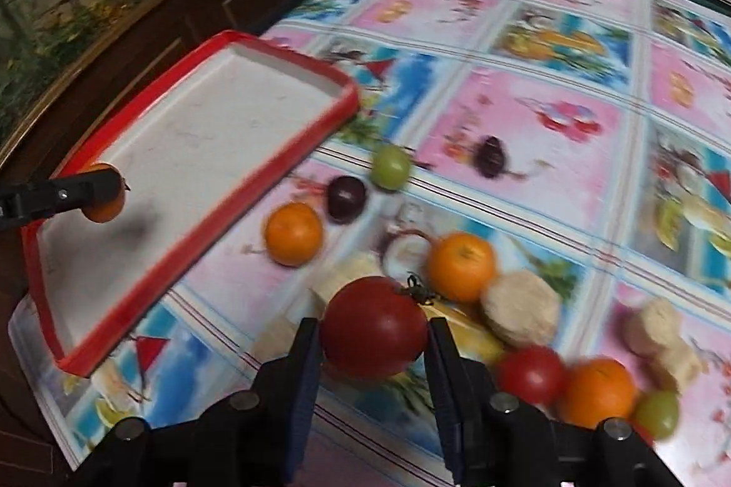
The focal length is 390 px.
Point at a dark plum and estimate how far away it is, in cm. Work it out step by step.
Location: (345, 197)
Opposite edges: (346, 175), (346, 224)
Size in pixels = 224 - 175 = 49 px
Actual size ≈ 2.9 cm
Depth = focal length * actual size / size in pixels = 390 * 2.9 / 49 = 23.1 cm
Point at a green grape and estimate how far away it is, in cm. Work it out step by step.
Location: (391, 166)
Opposite edges: (387, 191), (395, 145)
Size in pixels = sqrt((395 - 387)^2 + (191 - 145)^2) = 47 px
Actual size ≈ 2.8 cm
Depth = focal length * actual size / size in pixels = 390 * 2.8 / 47 = 23.2 cm
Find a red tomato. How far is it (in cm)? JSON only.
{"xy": [373, 327], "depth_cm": 10.6}
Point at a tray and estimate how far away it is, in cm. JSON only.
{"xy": [200, 147], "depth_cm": 29.3}
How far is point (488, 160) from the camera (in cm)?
22.2
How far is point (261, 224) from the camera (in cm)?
24.7
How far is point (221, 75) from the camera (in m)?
0.345
